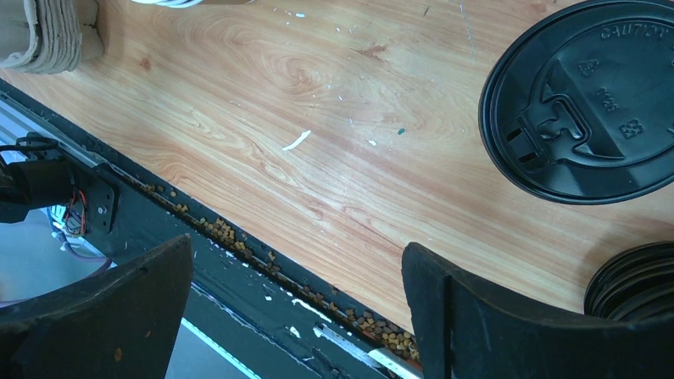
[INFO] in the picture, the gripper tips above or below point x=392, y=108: below
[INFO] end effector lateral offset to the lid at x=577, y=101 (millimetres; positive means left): -121
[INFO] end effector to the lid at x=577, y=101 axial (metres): 0.052
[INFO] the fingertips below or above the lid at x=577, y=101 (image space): below
